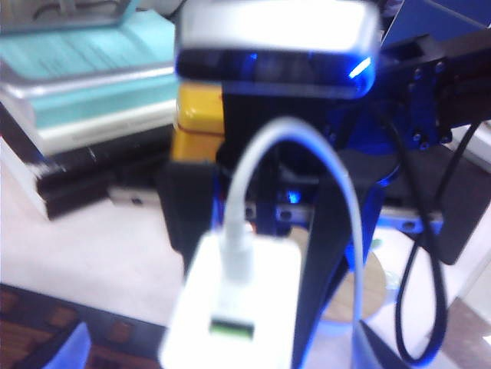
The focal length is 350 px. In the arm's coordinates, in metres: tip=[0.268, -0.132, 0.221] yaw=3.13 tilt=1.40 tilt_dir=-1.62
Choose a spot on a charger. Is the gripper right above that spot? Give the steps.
Charger: at (238, 308)
Where the gripper would land: (217, 325)
Offset right in the image ≈ 0.005 m
Offset up in the image ≈ 0.002 m
Image right, in the arm's axes = (cos(yaw), sin(yaw)) = (cos(3.13), sin(3.13)) = (-1.000, 0.012)
Image up, in the arm's axes = (-sin(yaw), cos(yaw)) = (-0.012, -1.000)
Move = offset right * image right + offset up * image up = 0.005 * (-1.000, 0.012) + 0.002 * (-0.012, -1.000) = (-0.005, -0.002) m
New position = tip + move = (0.268, -0.132) + (-0.005, -0.002) = (0.263, -0.134) m
Distance to move = sqrt((-0.005)^2 + (-0.002)^2) = 0.005 m
Lined up (within 0.02 m)? 0.005 < 0.02, so yes
